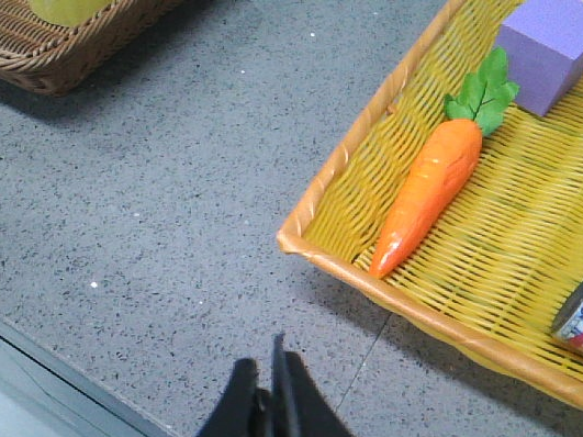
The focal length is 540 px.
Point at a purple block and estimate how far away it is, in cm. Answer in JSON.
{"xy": [549, 37], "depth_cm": 39.1}
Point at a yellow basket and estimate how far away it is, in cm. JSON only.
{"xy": [527, 230], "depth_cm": 37.7}
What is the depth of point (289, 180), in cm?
41.4
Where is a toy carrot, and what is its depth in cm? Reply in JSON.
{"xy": [444, 165], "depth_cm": 36.6}
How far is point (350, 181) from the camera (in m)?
0.342
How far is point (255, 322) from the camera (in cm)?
34.5
